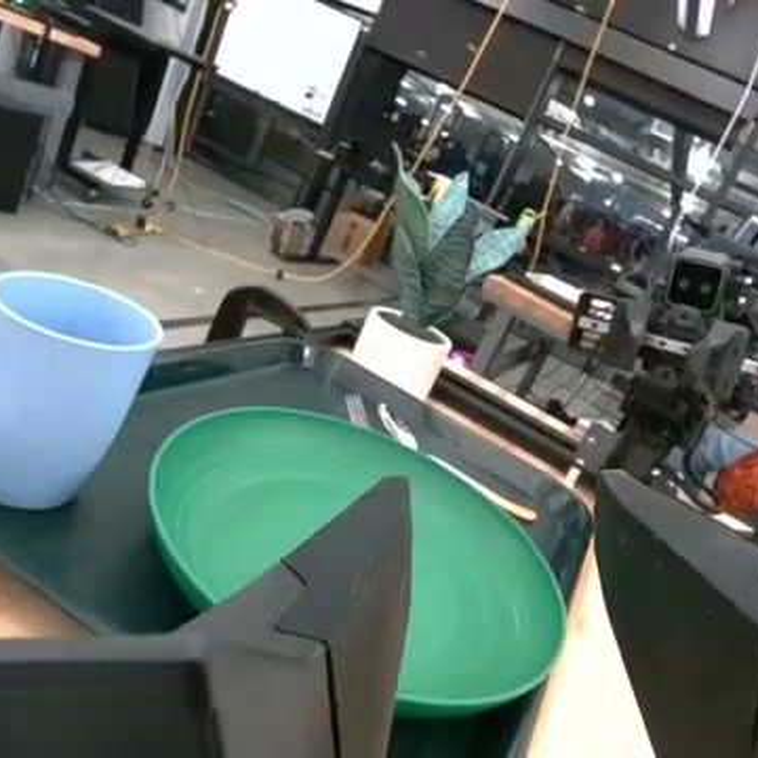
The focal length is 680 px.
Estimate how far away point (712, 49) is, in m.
4.024
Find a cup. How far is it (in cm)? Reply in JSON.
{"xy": [45, 354], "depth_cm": 29.8}
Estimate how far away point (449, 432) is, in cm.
70.2
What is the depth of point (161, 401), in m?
0.503
